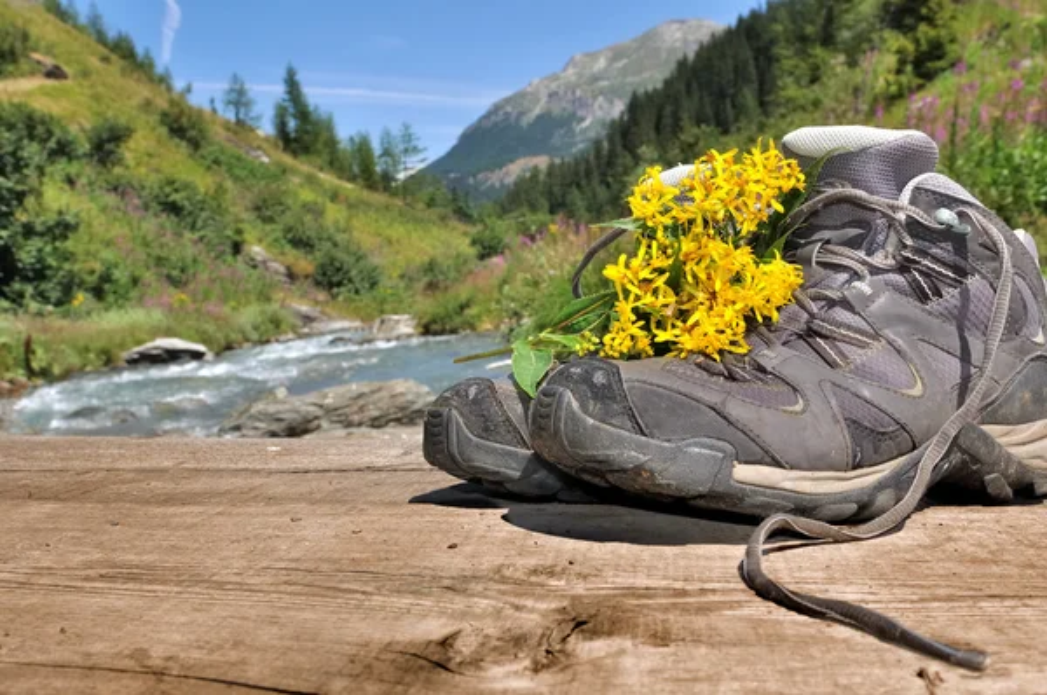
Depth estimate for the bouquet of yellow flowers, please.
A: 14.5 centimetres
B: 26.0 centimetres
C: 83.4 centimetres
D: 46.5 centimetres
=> D: 46.5 centimetres
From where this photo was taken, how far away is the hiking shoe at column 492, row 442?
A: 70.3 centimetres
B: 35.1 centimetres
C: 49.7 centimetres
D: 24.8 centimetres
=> C: 49.7 centimetres
